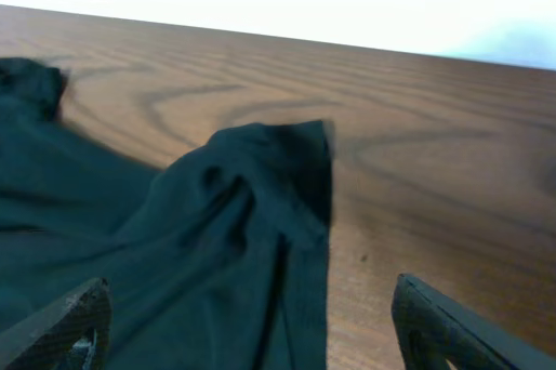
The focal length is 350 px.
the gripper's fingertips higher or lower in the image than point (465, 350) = higher
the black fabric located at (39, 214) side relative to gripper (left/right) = left
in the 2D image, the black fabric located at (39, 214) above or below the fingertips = above
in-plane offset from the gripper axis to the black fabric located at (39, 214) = 18.9 cm to the left and 9.1 cm down
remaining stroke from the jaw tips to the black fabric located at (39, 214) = 19.7 cm
